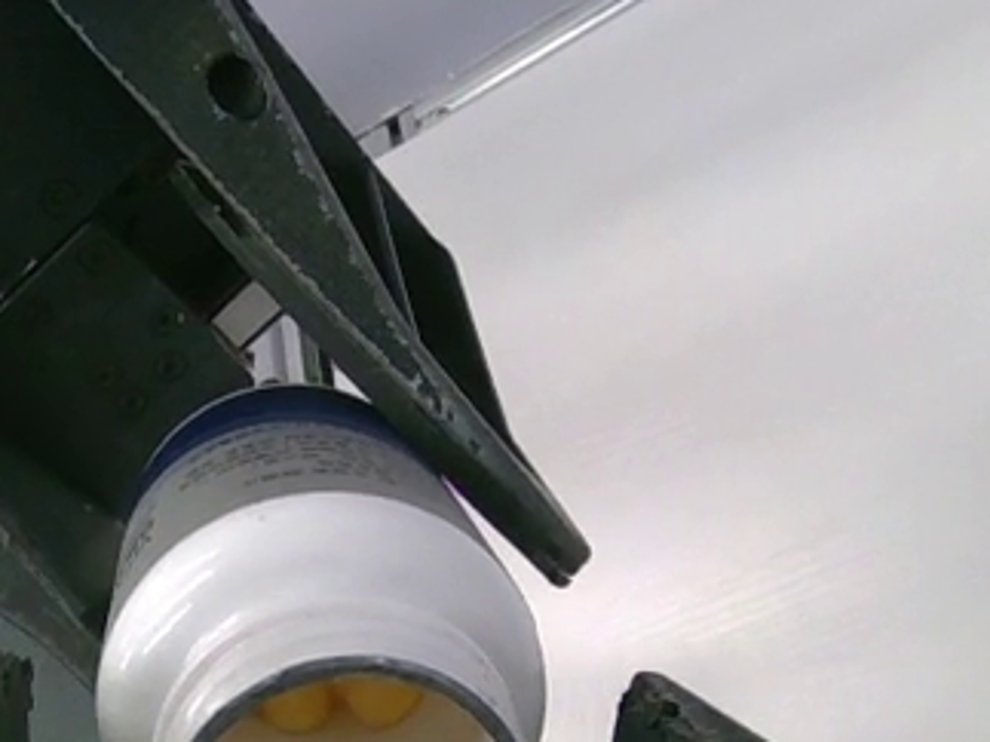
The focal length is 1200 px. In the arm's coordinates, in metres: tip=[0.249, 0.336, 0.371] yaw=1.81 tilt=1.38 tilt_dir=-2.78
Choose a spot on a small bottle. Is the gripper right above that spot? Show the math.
Small bottle: pixel (323, 666)
Spot straight below the gripper: (316, 689)
Error right in the picture ≈ 0.023 m
Error up in the picture ≈ -0.013 m
Picture right, in the arm's axes = (cos(yaw), sin(yaw)) = (cos(1.81), sin(1.81)) = (-0.237, 0.972)
Picture up, in the arm's axes = (-sin(yaw), cos(yaw)) = (-0.972, -0.237)
Move = error right · picture right + error up · picture up = 0.023 · (-0.237, 0.972) + (-0.013) · (-0.972, -0.237) = (0.007, 0.025) m
Target = tip + move = (0.249, 0.336) + (0.007, 0.025) = (0.256, 0.361) m
Distance to move = √(0.007² + 0.025²) = 0.026 m
Lined up (within 0.02 m)? 0.026 ≥ 0.02, so no
